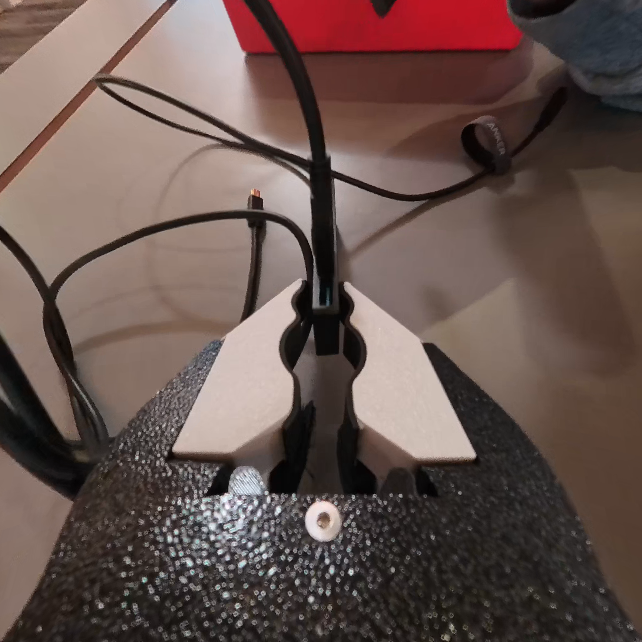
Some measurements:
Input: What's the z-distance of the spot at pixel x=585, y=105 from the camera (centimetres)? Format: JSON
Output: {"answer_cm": 21.2}
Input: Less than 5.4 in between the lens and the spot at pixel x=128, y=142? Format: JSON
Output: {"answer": false}
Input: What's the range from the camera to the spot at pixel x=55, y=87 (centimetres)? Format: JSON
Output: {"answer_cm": 34.0}
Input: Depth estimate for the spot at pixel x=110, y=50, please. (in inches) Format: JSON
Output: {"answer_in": 14.2}
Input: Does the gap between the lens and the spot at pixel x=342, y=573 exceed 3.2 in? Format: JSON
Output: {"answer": false}
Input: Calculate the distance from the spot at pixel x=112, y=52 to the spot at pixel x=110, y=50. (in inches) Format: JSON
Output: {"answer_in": 0.3}
